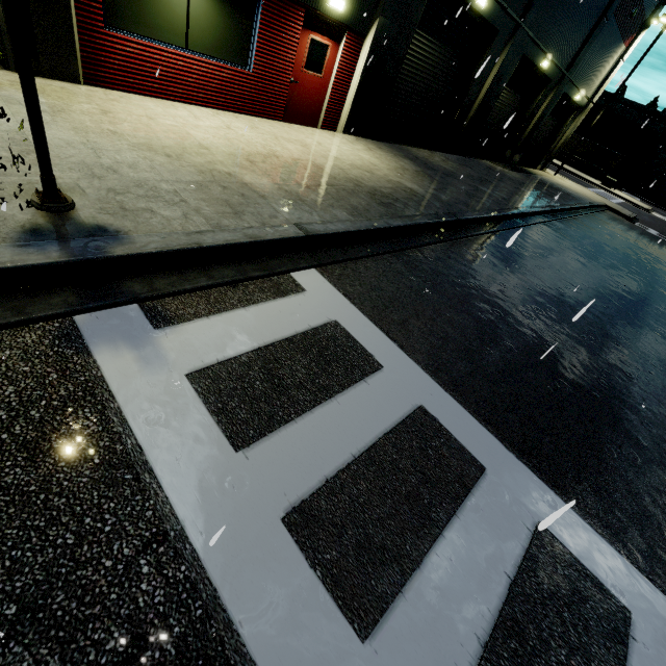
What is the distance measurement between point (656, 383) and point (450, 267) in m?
4.09

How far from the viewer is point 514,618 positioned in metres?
2.32

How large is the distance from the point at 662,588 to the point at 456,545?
2045 mm

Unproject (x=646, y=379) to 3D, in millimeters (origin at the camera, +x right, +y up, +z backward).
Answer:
(5532, -816, -5871)

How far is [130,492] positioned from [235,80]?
30.2 ft

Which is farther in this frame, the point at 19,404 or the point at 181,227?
the point at 181,227

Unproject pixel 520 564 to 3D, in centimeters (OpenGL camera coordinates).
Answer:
(148, -183, -262)

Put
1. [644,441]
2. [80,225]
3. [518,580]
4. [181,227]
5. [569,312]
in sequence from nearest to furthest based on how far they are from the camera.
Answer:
[518,580]
[80,225]
[181,227]
[644,441]
[569,312]

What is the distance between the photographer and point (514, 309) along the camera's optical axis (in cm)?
611

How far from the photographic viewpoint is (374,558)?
2.30m

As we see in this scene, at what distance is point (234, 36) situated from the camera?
294 inches

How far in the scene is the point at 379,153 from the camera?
10.6m

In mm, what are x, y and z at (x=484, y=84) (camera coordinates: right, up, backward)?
(6586, 10795, -14484)

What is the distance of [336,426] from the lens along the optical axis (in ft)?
9.75

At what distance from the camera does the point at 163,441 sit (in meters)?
2.38

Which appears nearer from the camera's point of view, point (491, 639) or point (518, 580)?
point (491, 639)

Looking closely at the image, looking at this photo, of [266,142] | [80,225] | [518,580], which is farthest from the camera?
[266,142]

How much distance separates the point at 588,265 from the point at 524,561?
10.8m

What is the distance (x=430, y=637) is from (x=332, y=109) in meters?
12.0

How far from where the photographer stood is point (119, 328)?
2941mm

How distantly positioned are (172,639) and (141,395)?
60.3 inches

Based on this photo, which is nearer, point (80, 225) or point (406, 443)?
point (406, 443)

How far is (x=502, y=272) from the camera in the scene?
7.32 meters
